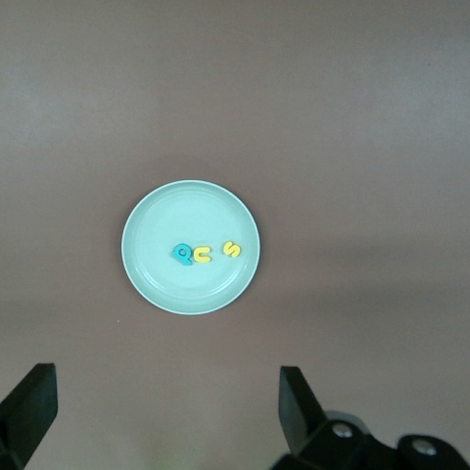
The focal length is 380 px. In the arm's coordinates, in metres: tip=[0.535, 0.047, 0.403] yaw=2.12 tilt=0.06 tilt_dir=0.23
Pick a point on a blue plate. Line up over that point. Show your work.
Blue plate: at (195, 214)
Going straight down, the gripper lands at: (190, 231)
Offset right in the picture ~ 0.007 m
Offset up in the picture ~ 0.024 m
Picture right, in the arm's axes = (cos(yaw), sin(yaw)) = (cos(2.12), sin(2.12)) = (-0.522, 0.853)
Picture up, in the arm's axes = (-sin(yaw), cos(yaw)) = (-0.853, -0.522)
Move = offset right * picture right + offset up * picture up = 0.007 * (-0.522, 0.853) + 0.024 * (-0.853, -0.522) = (-0.024, -0.007) m
Target = tip + move = (0.535, 0.047) + (-0.024, -0.007) = (0.511, 0.040) m
Distance to move = sqrt((-0.024)**2 + (-0.007)**2) = 0.025 m
Lined up before the move (within 0.02 m)? 0.025 >= 0.02, so no
